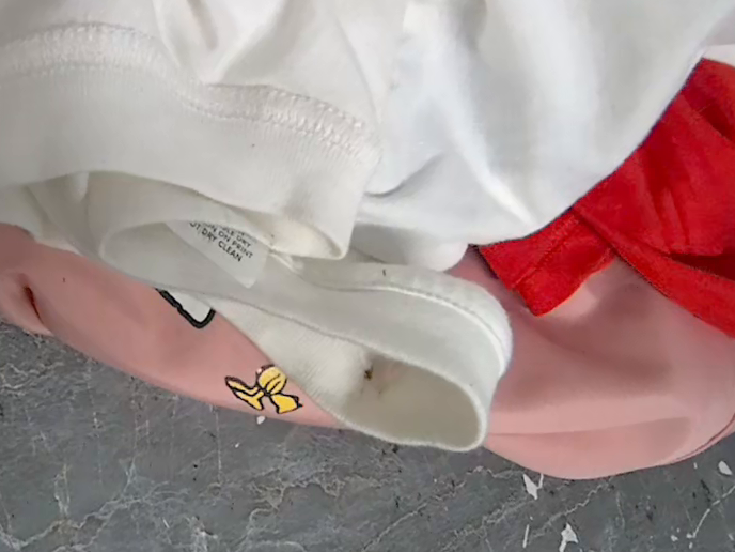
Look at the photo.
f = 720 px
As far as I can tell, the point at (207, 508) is 22.2 centimetres from the camera.
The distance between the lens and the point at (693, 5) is 20.8 centimetres.
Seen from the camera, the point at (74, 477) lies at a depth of 19.5 centimetres.
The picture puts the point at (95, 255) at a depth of 14.7 centimetres.
